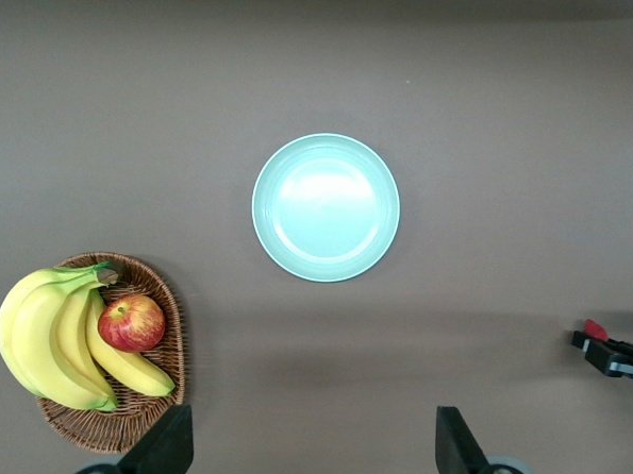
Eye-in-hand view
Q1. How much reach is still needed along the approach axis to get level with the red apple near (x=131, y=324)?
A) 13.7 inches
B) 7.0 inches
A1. A

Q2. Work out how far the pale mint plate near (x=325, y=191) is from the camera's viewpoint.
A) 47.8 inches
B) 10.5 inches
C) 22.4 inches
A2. C

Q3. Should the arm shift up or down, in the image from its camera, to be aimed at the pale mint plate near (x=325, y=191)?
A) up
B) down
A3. A

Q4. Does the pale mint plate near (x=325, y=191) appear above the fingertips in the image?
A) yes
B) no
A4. A

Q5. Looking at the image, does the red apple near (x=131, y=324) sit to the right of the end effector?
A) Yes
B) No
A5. B

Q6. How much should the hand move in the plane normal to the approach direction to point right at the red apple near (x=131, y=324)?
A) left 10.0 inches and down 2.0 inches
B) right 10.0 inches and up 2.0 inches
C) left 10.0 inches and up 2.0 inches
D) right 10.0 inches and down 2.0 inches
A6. A

